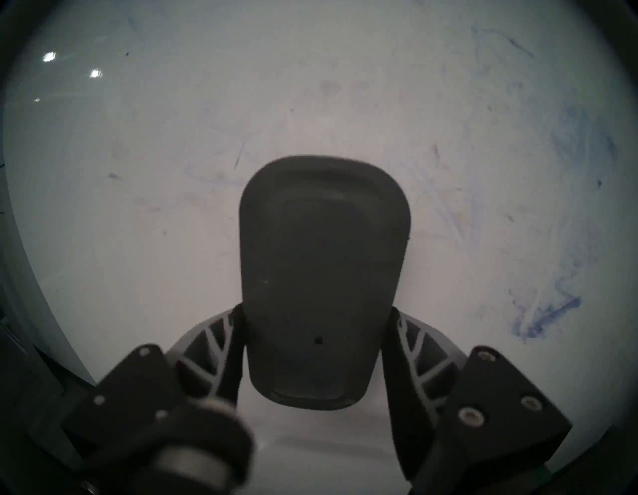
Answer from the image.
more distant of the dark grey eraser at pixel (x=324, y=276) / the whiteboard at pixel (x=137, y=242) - the whiteboard
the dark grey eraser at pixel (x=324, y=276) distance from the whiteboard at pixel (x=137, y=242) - 4 inches
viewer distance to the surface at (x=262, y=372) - 4 inches
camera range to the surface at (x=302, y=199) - 3 inches
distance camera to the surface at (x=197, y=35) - 3 inches
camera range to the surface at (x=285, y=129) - 4 inches
